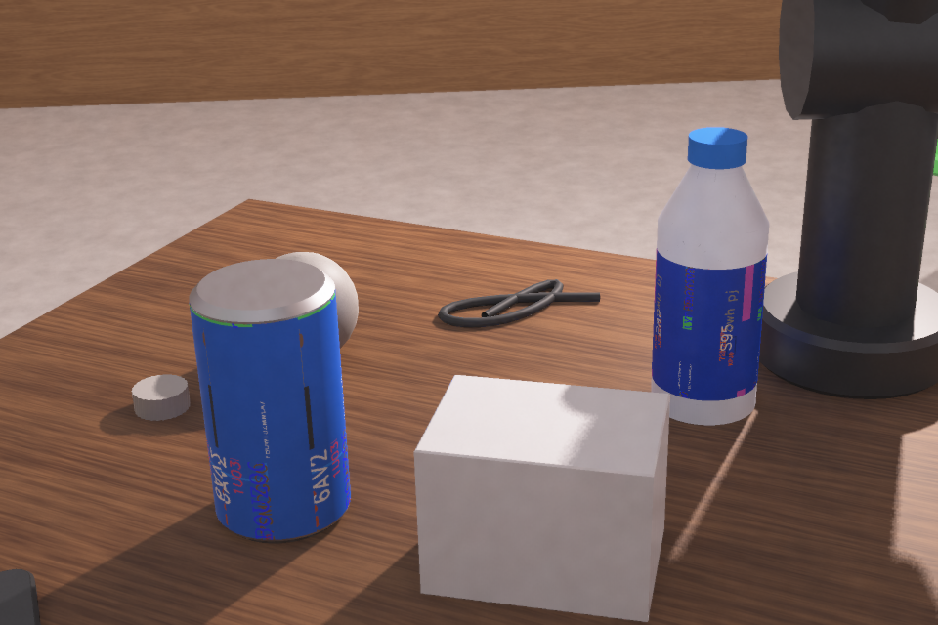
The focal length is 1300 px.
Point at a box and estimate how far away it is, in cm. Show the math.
Position in the image: (543, 496)
Edges: (529, 606), (548, 382)
Size in the image = √((548 − 529)² + (606 − 382)²) = 225 px
Real size ≈ 10.0 cm
Distance from the camera = focal length × real size / size in the image = 1300 × 10.0 / 225 = 57.8 cm
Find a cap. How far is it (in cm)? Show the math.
Position in the image: (160, 397)
Edges: (133, 401), (189, 393)
Size in the image = √((189 − 133)² + (401 − 393)²) = 57 px
Real size ≈ 3.1 cm
Distance from the camera = focal length × real size / size in the image = 1300 × 3.1 / 57 = 70.7 cm
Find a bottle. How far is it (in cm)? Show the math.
Position in the image: (710, 284)
Edges: (700, 424), (719, 127)
Size in the image = √((719 − 700)² + (424 − 127)²) = 298 px
Real size ≈ 16.0 cm
Distance from the camera = focal length × real size / size in the image = 1300 × 16.0 / 298 = 69.8 cm
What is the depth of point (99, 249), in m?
2.780
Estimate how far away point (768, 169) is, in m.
3.146
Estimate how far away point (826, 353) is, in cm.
71.9
